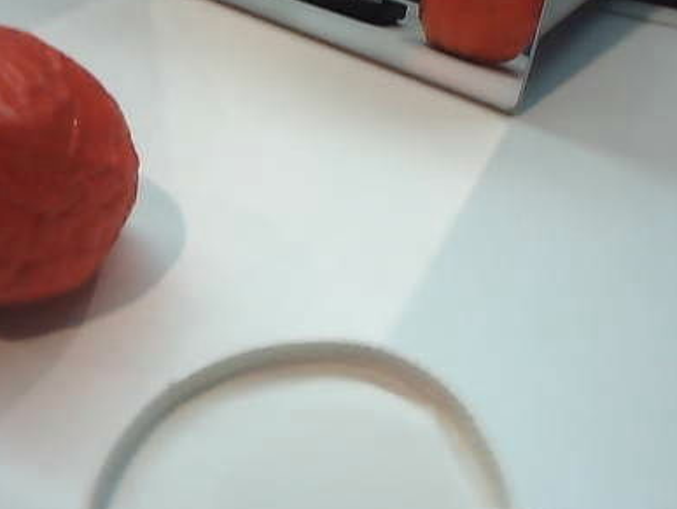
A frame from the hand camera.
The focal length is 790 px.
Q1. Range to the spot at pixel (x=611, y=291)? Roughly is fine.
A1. 24 cm, roughly.

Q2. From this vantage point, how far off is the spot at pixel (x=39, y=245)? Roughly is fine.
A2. The depth is 21 cm.

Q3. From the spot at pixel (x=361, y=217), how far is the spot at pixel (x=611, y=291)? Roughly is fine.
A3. About 8 cm, straight-line.

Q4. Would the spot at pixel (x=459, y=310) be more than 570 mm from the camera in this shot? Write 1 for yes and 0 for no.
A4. 0

